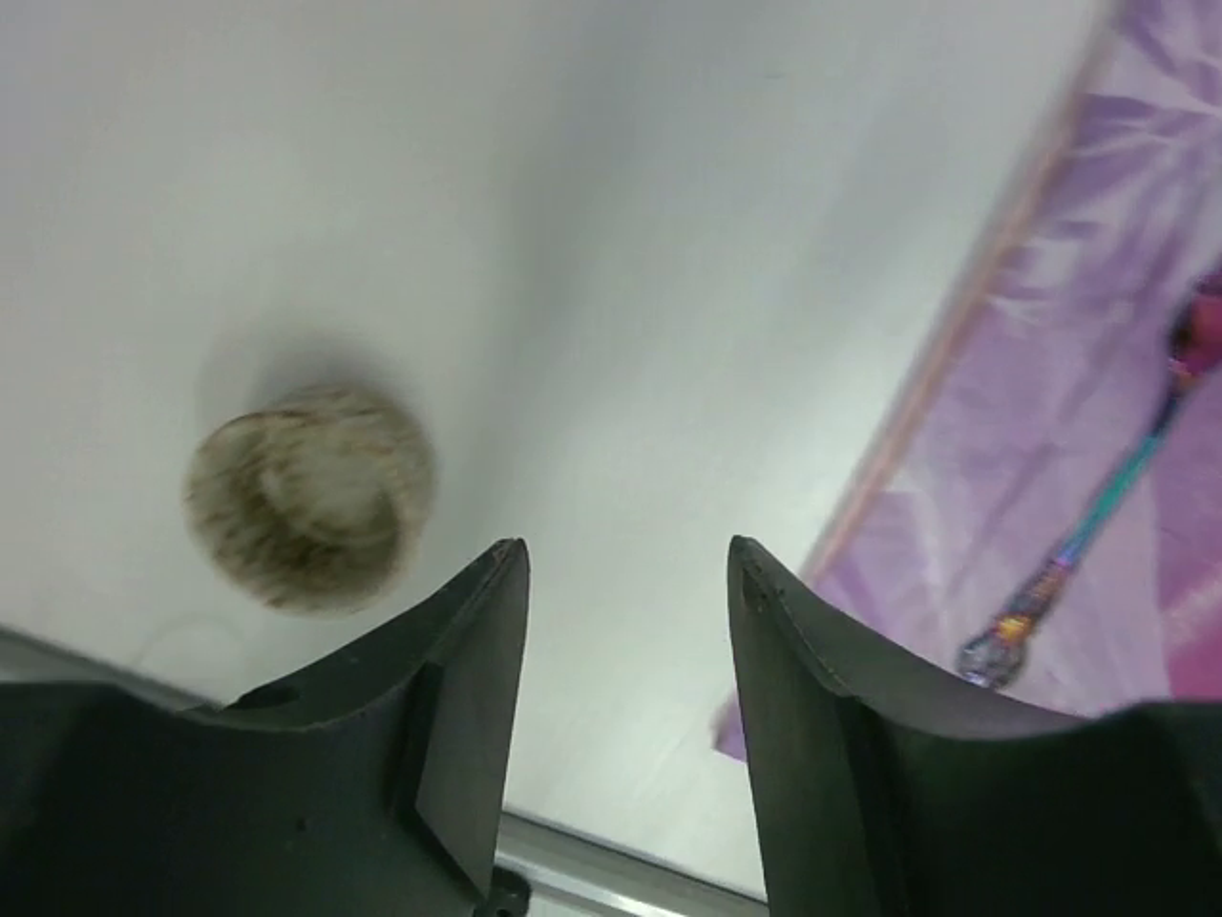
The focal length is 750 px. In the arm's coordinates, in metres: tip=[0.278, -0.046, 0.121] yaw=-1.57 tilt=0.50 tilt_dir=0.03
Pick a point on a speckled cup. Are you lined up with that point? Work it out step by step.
Speckled cup: pixel (312, 488)
Spot straight below the gripper: (634, 400)
Error right in the image: about -0.113 m
Error up in the image: about -0.031 m
Image right, in the arm's axes = (cos(yaw), sin(yaw)) = (cos(-1.57), sin(-1.57)) = (0.001, -1.000)
Image up, in the arm's axes = (-sin(yaw), cos(yaw)) = (1.000, 0.001)
Move = error right * image right + error up * image up = -0.113 * (0.001, -1.000) + (-0.031) * (1.000, 0.001) = (-0.031, 0.113) m
New position = tip + move = (0.278, -0.046) + (-0.031, 0.113) = (0.247, 0.067) m
Length of the move = sqrt((-0.031)^2 + 0.113^2) = 0.117 m
Lined up (within 0.02 m)? 0.117 >= 0.02, so no
